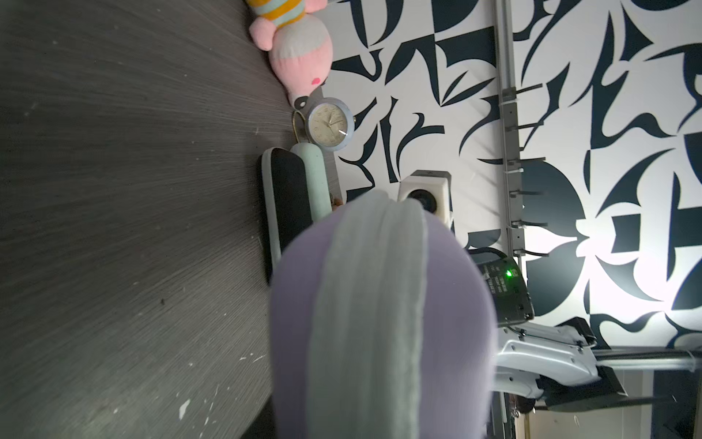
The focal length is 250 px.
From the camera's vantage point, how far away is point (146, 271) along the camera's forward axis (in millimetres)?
171

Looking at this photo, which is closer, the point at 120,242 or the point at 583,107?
the point at 120,242

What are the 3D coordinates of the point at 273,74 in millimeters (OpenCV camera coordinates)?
(-134, -203, 390)

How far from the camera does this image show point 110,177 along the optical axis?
15.8 centimetres

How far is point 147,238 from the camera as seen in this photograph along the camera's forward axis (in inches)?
6.88

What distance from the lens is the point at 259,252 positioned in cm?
29.6

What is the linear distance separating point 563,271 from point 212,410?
0.820 metres

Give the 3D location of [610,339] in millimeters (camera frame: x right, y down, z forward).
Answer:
(701, 334, 682)

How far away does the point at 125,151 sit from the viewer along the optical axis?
0.552 ft

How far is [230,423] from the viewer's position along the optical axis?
22.4 centimetres

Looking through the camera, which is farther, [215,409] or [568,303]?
[568,303]

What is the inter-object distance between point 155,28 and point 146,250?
0.559 feet

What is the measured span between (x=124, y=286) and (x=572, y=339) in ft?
1.516

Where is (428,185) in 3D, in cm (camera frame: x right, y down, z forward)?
(4.6, -1.6, 16.1)

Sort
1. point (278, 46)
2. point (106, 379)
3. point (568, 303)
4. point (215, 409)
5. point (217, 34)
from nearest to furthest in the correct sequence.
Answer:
1. point (106, 379)
2. point (215, 409)
3. point (217, 34)
4. point (278, 46)
5. point (568, 303)

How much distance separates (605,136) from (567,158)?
88 mm

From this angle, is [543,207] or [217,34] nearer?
[217,34]

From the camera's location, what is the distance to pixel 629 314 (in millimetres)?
660

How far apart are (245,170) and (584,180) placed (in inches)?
30.38

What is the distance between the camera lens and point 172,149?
0.665 feet

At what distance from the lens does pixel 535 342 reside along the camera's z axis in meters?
0.291

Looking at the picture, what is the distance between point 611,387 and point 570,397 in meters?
0.050

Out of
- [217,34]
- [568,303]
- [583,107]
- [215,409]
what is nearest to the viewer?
[215,409]
